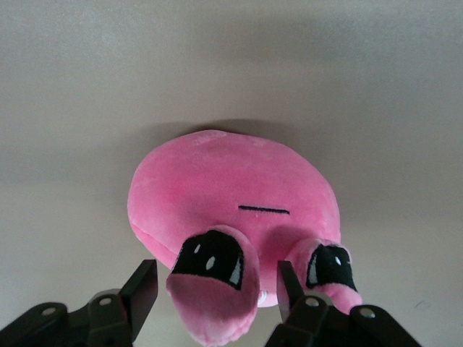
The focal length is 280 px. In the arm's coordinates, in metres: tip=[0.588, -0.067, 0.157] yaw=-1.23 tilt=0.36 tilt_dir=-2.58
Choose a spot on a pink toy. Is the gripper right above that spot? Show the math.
Pink toy: at (226, 205)
Spot straight below the gripper: (216, 282)
Offset right in the image ≈ 0.009 m
Offset up in the image ≈ 0.028 m
Image right, in the arm's axes = (cos(yaw), sin(yaw)) = (cos(-1.23), sin(-1.23)) = (0.334, -0.942)
Image up, in the arm's axes = (-sin(yaw), cos(yaw)) = (0.942, 0.334)
Move = offset right × image right + offset up × image up = 0.009 × (0.334, -0.942) + 0.028 × (0.942, 0.334) = (0.029, 0.001) m
Goal = tip + move = (0.588, -0.067) + (0.029, 0.001) = (0.617, -0.066) m
Distance to move = √(0.029² + 0.001²) = 0.029 m
Lined up (within 0.02 m)? 0.029 ≥ 0.02, so no
